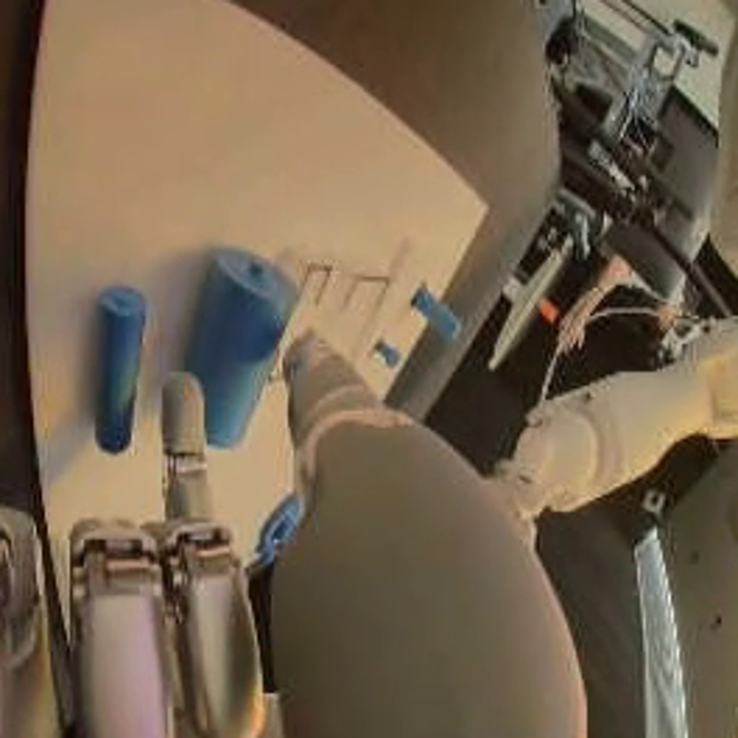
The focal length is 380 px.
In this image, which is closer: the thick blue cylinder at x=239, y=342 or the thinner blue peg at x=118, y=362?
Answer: The thinner blue peg
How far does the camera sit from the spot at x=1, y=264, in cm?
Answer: 6.9 cm
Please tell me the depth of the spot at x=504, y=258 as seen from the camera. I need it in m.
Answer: 0.628 m
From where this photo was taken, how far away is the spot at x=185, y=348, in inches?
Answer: 5.8 in
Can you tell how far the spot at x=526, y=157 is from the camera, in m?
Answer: 0.428 m
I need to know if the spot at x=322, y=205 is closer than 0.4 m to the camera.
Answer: Yes
